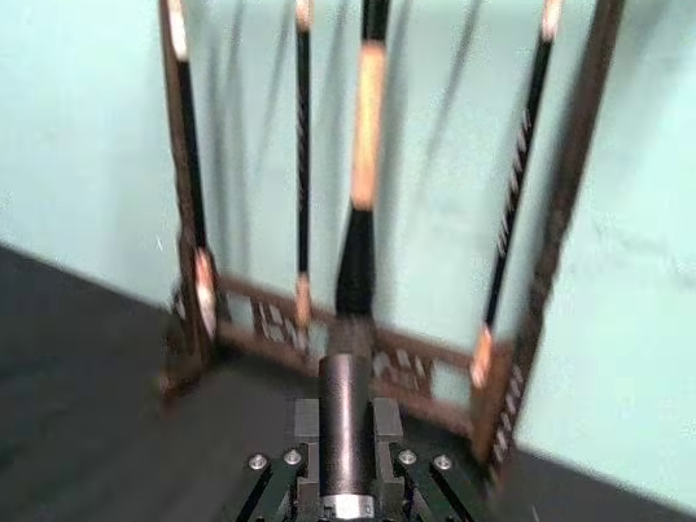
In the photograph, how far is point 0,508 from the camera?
1.070ft

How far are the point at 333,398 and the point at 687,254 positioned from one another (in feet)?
0.766

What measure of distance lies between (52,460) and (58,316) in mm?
196

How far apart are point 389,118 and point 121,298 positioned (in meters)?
0.373

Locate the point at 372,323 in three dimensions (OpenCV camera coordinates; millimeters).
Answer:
(15, 38, 318)

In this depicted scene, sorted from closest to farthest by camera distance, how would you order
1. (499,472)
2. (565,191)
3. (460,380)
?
1. (565,191)
2. (499,472)
3. (460,380)

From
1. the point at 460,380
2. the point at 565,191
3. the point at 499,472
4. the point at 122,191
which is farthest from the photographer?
the point at 122,191

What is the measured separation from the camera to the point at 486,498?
320 mm

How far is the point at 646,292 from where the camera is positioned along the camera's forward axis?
0.992ft

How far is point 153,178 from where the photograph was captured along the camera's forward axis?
18.61 inches

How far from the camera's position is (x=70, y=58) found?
462 mm

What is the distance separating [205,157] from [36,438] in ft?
0.844

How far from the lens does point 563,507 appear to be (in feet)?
1.131

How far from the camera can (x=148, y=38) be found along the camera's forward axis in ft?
1.342

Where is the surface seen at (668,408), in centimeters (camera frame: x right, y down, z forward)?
(19.8, 9.1, 32.5)

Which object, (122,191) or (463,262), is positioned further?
(122,191)

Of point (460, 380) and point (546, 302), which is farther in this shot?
point (460, 380)

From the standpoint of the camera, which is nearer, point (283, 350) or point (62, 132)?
point (283, 350)

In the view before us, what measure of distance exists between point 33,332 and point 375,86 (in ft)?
1.417

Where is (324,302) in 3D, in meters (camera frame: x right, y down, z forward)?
(-0.019, 0.034, 0.419)

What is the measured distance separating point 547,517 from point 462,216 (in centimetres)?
20.3

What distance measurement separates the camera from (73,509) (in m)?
0.328

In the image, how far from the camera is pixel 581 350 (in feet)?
1.102
